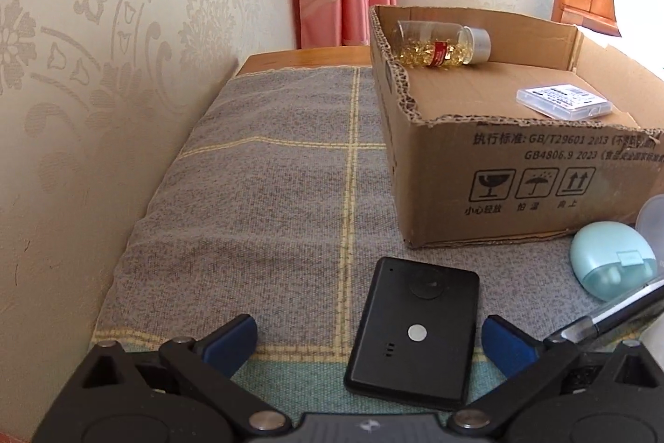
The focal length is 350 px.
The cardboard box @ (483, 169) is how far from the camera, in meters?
Roughly 0.140 meters.
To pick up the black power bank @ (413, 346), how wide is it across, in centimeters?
5.0 centimeters or so.
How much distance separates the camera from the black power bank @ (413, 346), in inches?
That's 5.5 inches.
